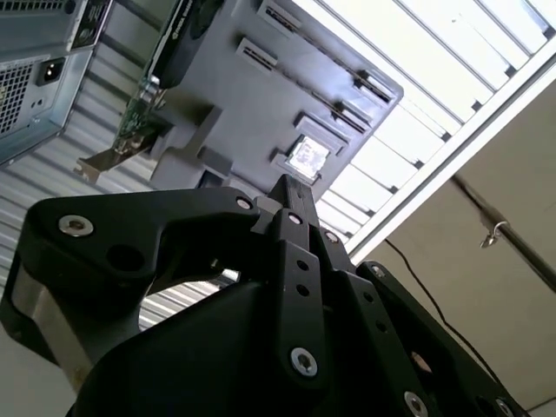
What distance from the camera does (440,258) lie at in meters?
1.494

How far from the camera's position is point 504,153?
122.7 centimetres

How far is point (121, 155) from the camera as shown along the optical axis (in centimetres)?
28.8

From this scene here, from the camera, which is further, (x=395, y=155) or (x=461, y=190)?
(x=461, y=190)

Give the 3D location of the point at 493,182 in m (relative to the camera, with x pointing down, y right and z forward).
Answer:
(-0.095, 0.820, 1.293)

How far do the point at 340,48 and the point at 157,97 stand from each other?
0.170m

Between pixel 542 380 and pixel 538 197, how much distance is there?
4.598ft

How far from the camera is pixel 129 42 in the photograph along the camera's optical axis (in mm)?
319

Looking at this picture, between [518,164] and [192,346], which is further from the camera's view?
[518,164]

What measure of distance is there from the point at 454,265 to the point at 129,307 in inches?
66.07

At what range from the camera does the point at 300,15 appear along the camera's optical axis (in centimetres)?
30.2

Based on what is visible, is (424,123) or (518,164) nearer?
(424,123)

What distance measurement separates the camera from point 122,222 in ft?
0.254

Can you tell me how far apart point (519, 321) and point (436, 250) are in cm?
72.4

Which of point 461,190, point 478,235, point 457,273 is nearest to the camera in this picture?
point 461,190

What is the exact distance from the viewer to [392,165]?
0.382 meters

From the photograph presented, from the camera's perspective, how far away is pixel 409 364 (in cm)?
7.4

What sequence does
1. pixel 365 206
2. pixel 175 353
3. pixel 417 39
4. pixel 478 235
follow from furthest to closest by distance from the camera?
1. pixel 478 235
2. pixel 365 206
3. pixel 417 39
4. pixel 175 353

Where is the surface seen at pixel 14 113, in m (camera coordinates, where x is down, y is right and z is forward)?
(-0.079, -0.220, 0.284)

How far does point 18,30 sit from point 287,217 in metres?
0.215

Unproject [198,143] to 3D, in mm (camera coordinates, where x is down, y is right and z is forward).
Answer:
(-49, -60, 260)

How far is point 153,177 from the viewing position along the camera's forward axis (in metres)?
0.233

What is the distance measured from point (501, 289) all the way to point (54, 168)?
72.39 inches
